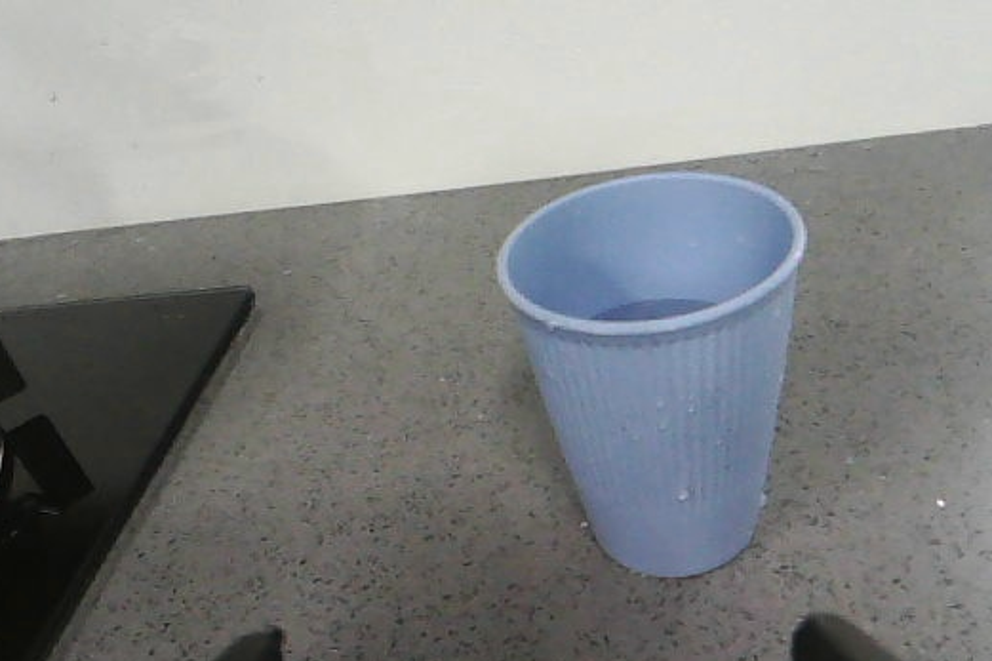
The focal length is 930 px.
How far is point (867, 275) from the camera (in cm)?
41.5
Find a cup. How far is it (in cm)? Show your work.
Location: (646, 284)
Edge pixels: (603, 547), (665, 171)
Apparent span = √((665 - 603)² + (547 - 171)²) = 381 px
Actual span ≈ 11.9 cm
Distance from the camera = focal length · actual span / apparent span = 930 · 11.9 / 381 = 29.0 cm
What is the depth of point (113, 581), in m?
0.345
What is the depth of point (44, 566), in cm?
34.5
